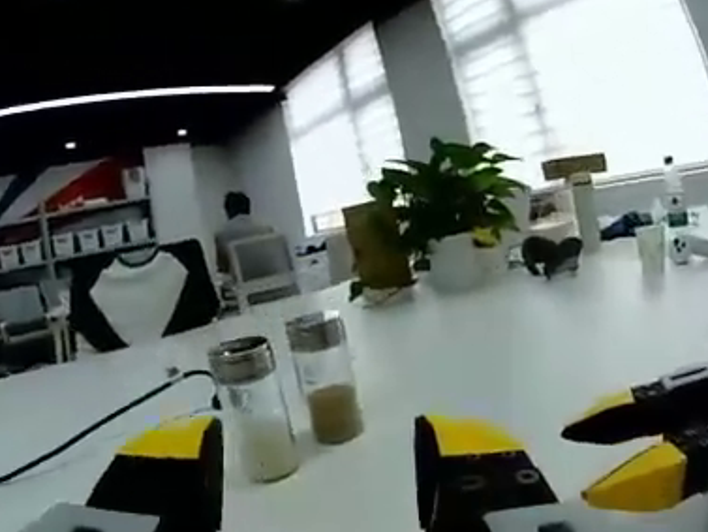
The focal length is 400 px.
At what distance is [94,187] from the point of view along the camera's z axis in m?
4.20

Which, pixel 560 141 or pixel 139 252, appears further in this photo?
pixel 560 141

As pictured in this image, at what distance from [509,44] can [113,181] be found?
15.412 ft

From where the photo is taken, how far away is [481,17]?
87.53 inches

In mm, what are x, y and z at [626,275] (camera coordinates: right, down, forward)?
(555, 26, 665)

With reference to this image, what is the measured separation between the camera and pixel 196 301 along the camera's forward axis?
1.08 metres

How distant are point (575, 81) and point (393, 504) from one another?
8.010 ft

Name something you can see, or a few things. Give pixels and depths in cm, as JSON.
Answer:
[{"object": "white table", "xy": [498, 344], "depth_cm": 52.2}]

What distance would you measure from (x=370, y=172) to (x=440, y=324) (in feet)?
9.62

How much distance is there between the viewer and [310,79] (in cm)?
382.0

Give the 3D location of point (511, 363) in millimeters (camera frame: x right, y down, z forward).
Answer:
(196, 121, 451)

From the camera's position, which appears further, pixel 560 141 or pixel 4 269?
pixel 4 269

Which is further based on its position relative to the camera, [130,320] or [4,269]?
[4,269]

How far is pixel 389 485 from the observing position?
276 mm

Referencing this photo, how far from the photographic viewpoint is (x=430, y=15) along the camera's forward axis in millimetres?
2495

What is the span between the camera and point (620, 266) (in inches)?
29.19

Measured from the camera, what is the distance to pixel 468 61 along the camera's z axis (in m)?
2.42

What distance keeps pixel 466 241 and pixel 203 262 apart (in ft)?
2.44
